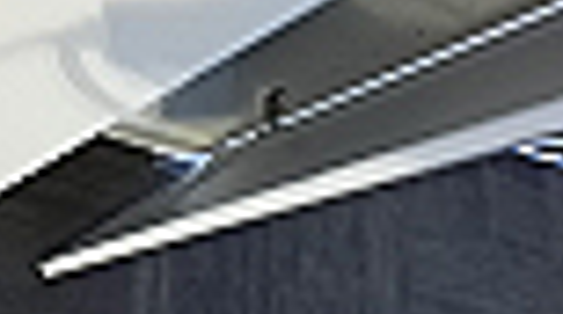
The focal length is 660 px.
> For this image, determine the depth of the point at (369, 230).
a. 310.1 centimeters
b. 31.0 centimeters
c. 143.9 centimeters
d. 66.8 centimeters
c. 143.9 centimeters
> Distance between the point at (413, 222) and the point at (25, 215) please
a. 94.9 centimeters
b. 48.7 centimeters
a. 94.9 centimeters
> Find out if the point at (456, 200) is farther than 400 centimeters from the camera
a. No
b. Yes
a. No
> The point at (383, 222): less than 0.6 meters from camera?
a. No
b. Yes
a. No
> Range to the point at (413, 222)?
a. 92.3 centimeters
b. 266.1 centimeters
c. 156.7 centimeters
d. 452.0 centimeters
c. 156.7 centimeters
